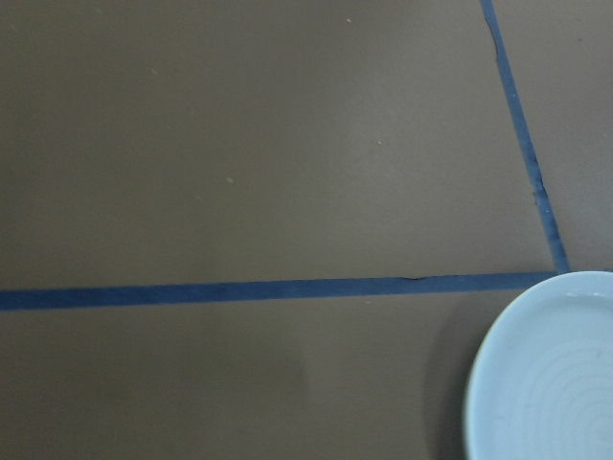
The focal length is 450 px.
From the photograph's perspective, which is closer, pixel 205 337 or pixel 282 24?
pixel 205 337

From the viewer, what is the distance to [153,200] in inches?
9.59

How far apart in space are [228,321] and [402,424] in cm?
10.3

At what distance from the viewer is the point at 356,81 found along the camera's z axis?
29.5cm

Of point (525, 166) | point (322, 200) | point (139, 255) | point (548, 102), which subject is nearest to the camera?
point (139, 255)

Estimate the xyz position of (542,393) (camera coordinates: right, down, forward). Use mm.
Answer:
(128, 87, 240)

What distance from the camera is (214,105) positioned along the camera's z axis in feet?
0.885

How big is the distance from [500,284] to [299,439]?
0.475 feet

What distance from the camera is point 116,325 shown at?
21.8 cm

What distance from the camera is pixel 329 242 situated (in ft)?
0.830

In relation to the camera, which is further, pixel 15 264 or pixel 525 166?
pixel 525 166

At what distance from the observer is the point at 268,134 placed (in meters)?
0.270

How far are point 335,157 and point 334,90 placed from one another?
4.9cm

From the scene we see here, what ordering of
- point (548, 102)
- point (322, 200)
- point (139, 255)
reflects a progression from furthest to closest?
point (548, 102) > point (322, 200) > point (139, 255)

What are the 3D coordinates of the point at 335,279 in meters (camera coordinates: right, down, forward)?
(0.016, 0.026, 0.246)

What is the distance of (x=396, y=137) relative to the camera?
0.937ft

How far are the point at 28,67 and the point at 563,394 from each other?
1.161 feet

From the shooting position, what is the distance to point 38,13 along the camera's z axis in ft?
0.885

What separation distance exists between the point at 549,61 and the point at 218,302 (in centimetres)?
29.6

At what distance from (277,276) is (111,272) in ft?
0.277

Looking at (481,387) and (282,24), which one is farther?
(282,24)

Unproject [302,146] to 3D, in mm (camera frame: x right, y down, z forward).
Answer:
(-3, -53, 271)

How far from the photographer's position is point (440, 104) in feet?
0.986
